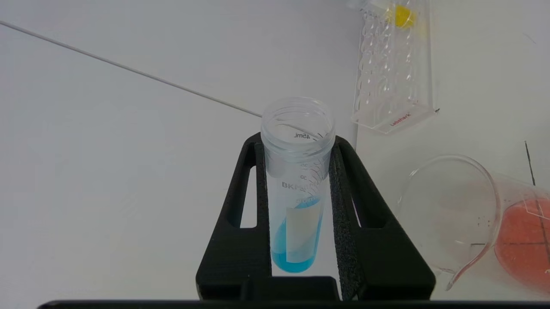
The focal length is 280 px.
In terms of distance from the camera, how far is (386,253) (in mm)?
69

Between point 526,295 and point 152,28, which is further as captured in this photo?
point 152,28

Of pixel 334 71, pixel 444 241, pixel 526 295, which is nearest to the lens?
pixel 526 295

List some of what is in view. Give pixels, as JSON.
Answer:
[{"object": "beaker", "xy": [472, 214]}, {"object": "clear test tube", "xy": [297, 184]}]

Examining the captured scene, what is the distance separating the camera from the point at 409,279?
63 millimetres

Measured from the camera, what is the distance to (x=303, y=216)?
0.133 meters

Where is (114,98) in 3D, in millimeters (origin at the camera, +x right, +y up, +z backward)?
(-228, 79, -399)

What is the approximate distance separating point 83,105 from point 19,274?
0.215m

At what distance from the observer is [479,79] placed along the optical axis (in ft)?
1.006

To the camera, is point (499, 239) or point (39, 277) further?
point (39, 277)

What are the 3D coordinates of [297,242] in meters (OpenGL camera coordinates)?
(0.013, -0.047, -0.144)

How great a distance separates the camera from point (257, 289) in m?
0.060

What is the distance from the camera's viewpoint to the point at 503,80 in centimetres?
28.0

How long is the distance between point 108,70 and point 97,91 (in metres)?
0.038

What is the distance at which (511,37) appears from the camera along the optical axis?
28.7 centimetres

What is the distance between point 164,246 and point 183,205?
0.190 feet

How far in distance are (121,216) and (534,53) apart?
48.7 centimetres

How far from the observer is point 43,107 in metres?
0.366
